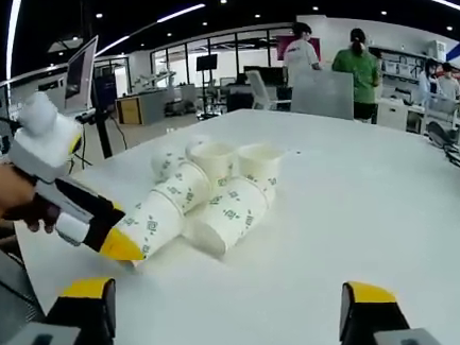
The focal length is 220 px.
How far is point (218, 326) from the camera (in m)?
0.173
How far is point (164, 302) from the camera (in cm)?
20.0
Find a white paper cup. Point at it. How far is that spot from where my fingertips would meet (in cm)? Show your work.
Where the fingertips would meet: at (245, 266), depth ~ 12.8 cm
White paper cup: at (238, 206), depth ~ 25.8 cm
Ahead = object depth - fingertip depth = 25.8 - 12.8 = 13.0 cm
Right of the fingertips ~ 0.2 cm
Down from the fingertips ~ -2.0 cm
Total distance = sqrt(ahead**2 + right**2 + down**2) = sqrt(13.0**2 + 0.2**2 + (-2.0)**2) = 13.2 cm
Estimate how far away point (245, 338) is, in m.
0.160
